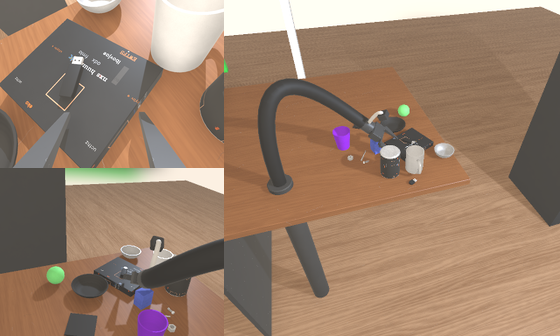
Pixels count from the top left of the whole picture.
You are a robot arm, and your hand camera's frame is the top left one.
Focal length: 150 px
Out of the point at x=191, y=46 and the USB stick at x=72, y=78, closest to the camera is the point at x=191, y=46.
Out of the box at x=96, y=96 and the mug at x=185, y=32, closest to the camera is the mug.
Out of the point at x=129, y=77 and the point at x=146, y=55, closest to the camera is the point at x=129, y=77.
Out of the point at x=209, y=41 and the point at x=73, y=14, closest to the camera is the point at x=209, y=41.
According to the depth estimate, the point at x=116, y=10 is 25 cm from the camera.
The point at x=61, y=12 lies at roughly 27 cm from the camera.
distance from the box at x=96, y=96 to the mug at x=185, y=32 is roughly 11 cm
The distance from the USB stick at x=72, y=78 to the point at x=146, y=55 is 10 cm.
